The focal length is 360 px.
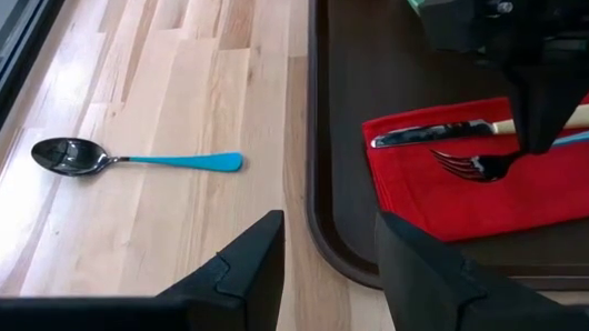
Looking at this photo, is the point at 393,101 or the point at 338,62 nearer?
the point at 393,101

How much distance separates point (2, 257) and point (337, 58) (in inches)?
14.36

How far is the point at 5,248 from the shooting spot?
1.061 ft

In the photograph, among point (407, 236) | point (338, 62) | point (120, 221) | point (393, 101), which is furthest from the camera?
point (338, 62)

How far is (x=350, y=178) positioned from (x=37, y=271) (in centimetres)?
27.9

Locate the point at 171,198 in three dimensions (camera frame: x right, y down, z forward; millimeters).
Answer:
(-111, 30, 327)

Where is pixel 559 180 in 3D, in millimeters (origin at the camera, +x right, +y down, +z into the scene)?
(213, 12, 281)

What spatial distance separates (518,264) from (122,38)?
1.575ft

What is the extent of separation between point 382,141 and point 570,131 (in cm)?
16.2

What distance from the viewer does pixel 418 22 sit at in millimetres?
395

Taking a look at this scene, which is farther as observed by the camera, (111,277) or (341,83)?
(341,83)

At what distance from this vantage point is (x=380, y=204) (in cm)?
29.2

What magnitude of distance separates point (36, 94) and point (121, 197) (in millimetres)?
193

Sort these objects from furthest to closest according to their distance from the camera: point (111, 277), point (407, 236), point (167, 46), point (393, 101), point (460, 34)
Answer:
point (167, 46) > point (393, 101) > point (111, 277) > point (460, 34) > point (407, 236)

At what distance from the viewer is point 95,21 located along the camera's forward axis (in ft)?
1.541

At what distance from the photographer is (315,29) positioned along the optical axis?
0.391 metres

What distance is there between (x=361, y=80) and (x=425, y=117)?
7.9cm

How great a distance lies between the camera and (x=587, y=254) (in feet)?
0.847

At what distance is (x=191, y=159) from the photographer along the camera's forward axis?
0.343m

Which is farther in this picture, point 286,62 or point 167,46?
point 167,46

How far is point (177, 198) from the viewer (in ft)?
1.071

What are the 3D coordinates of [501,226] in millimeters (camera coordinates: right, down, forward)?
(158, 46, 269)

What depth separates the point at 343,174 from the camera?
0.314 metres
